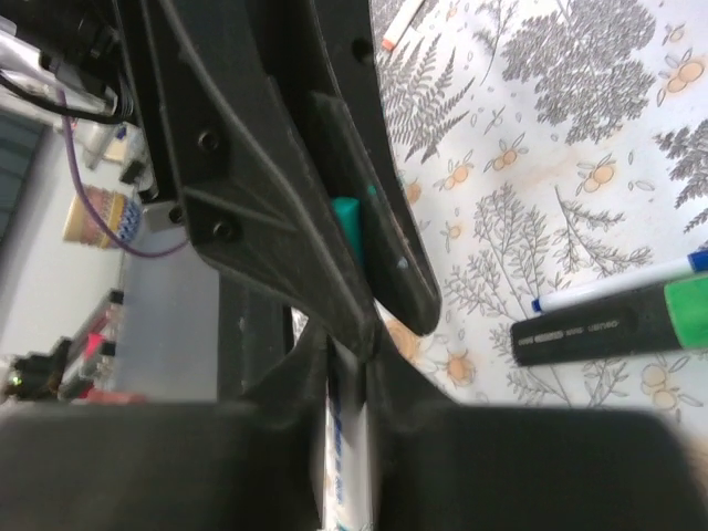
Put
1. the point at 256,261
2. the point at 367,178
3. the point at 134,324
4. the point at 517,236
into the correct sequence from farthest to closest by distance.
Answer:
the point at 134,324 > the point at 517,236 > the point at 256,261 > the point at 367,178

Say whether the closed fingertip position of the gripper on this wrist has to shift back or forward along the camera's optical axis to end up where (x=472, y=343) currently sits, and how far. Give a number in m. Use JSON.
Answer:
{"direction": "forward", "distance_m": 0.108}

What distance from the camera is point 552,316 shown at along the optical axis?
21.6cm

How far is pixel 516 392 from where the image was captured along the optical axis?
0.230 metres

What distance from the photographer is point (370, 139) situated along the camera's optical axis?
11.7 centimetres

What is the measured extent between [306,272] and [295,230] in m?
0.011

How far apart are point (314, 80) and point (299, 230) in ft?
0.151

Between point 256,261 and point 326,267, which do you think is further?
point 256,261

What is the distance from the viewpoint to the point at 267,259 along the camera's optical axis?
5.26 inches

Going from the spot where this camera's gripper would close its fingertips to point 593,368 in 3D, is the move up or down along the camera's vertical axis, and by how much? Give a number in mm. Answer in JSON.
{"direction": "down", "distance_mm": 28}

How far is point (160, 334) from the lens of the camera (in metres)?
0.639

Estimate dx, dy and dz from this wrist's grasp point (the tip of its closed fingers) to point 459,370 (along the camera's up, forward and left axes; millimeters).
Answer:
(-40, 110, -64)

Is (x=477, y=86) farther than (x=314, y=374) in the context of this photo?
Yes

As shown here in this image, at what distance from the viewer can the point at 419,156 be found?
0.336 meters

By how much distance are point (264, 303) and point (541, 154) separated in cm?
29.2

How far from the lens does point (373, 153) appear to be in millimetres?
116

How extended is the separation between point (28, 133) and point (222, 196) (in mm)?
2876

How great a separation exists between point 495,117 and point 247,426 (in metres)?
0.301

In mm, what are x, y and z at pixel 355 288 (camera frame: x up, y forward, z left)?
(-4, 101, 0)

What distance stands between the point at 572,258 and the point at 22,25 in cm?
26.4

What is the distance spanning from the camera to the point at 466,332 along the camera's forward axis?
26.3 centimetres

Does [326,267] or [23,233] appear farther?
[23,233]

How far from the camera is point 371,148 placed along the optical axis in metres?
0.116

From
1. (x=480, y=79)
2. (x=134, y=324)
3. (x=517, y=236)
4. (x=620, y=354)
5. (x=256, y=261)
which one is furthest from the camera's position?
(x=134, y=324)

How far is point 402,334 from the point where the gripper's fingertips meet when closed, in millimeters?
156

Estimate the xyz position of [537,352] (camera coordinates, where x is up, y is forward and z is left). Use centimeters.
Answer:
(-4.1, 21.6, -9.1)

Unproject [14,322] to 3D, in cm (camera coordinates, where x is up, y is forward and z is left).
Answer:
(-24.5, 202.4, 159.9)
